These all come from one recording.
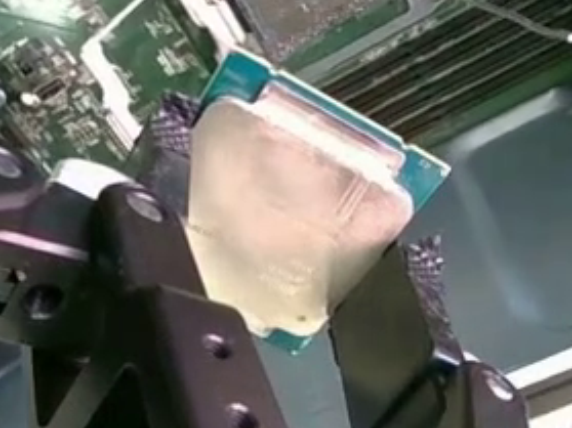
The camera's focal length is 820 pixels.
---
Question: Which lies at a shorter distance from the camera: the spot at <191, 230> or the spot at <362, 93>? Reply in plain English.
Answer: Should be the spot at <191, 230>.

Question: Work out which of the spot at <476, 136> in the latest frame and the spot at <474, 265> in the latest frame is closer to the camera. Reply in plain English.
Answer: The closer one is the spot at <474, 265> in the latest frame.

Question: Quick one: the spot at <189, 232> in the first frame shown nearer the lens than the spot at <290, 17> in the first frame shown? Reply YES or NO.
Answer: YES.

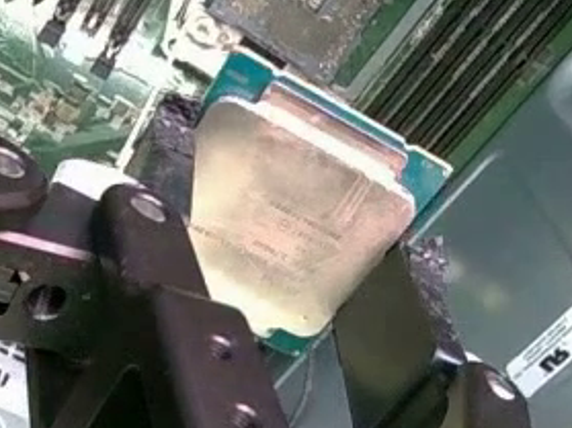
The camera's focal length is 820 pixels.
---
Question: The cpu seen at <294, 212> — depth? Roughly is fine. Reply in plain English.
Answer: Roughly 6 in.

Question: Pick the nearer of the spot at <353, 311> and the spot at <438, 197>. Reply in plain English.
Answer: The closer one is the spot at <353, 311>.

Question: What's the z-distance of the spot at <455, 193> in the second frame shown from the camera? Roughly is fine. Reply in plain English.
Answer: Estimated at 13 in.

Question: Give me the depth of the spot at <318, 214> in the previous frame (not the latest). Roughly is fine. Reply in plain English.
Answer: I'd say 6 in.

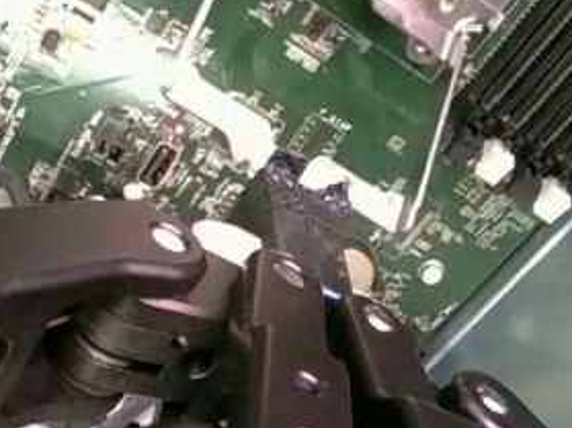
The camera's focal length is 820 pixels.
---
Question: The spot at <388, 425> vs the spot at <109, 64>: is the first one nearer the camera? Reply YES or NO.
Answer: YES.

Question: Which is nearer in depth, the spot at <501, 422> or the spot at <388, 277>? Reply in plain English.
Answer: The spot at <501, 422>.

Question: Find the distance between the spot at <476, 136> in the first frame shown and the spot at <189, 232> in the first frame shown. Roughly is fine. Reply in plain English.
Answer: Somewhere around 9 in.

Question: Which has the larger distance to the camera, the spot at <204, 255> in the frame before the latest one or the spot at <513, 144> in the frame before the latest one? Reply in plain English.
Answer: It would be the spot at <513, 144> in the frame before the latest one.

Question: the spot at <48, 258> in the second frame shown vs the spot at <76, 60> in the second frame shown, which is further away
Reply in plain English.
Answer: The spot at <76, 60> in the second frame shown.

